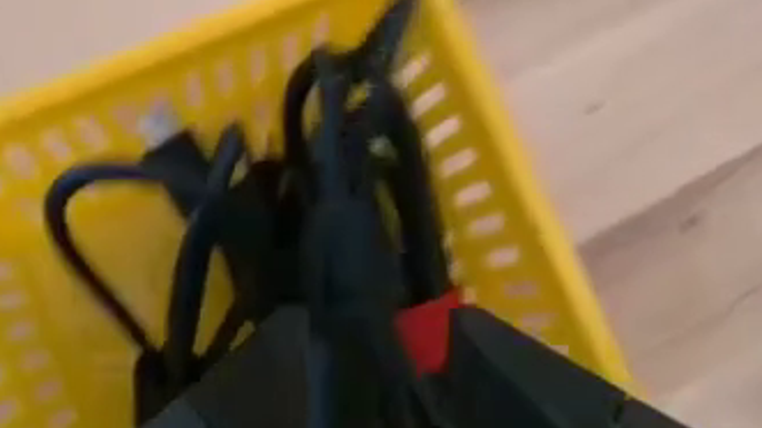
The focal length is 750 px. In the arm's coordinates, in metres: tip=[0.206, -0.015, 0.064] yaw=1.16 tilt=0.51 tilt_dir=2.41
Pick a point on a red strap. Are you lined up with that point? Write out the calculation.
Red strap: at (427, 318)
Going straight down, the gripper lands at: (361, 339)
Gap right in the image ≈ 0.013 m
Gap up in the image ≈ 0.003 m
Image right, in the arm's axes = (cos(yaw), sin(yaw)) = (cos(1.16), sin(1.16)) = (0.399, 0.917)
Image up, in the arm's axes = (-sin(yaw), cos(yaw)) = (-0.917, 0.399)
Move = gap right · image right + gap up · image up = 0.013 · (0.399, 0.917) + 0.003 · (-0.917, 0.399) = (0.002, 0.013) m
New position = tip + move = (0.206, -0.015) + (0.002, 0.013) = (0.208, -0.002) m
Length of the move = √(0.002² + 0.013²) = 0.013 m
Lined up (within 0.02 m)? 0.013 < 0.02, so yes
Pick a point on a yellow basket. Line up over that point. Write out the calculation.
Yellow basket: at (12, 355)
Going straight down, the gripper lands at: (361, 339)
Gap right in the image ≈ -0.064 m
Gap up in the image ≈ -0.004 m
Image right, in the arm's axes = (cos(yaw), sin(yaw)) = (cos(1.16), sin(1.16)) = (0.399, 0.917)
Image up, in the arm's axes = (-sin(yaw), cos(yaw)) = (-0.917, 0.399)
Move = gap right · image right + gap up · image up = -0.064 · (0.399, 0.917) + (-0.004) · (-0.917, 0.399) = (-0.022, -0.060) m
New position = tip + move = (0.206, -0.015) + (-0.022, -0.060) = (0.184, -0.075) m
Length of the move = √((-0.022)² + (-0.060)²) = 0.064 m
Lined up before moving (within 0.02 m)? 0.064 ≥ 0.02, so no
